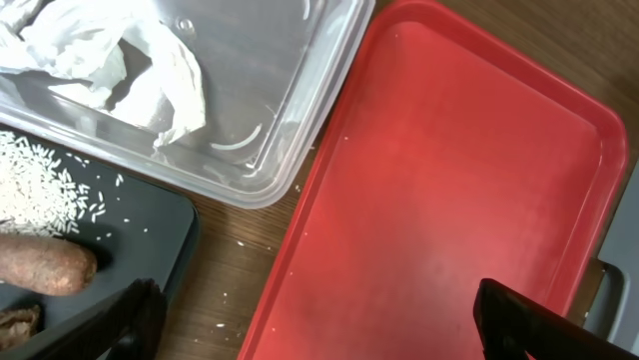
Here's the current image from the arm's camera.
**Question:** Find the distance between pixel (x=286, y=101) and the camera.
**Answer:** 9.8 inches

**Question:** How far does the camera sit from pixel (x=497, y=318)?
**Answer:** 3.3 inches

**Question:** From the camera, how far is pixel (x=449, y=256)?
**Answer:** 11.8 inches

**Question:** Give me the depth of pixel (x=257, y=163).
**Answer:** 9.8 inches

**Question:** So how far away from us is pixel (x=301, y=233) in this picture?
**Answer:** 10.4 inches

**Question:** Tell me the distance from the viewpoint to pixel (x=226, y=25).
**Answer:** 9.3 inches

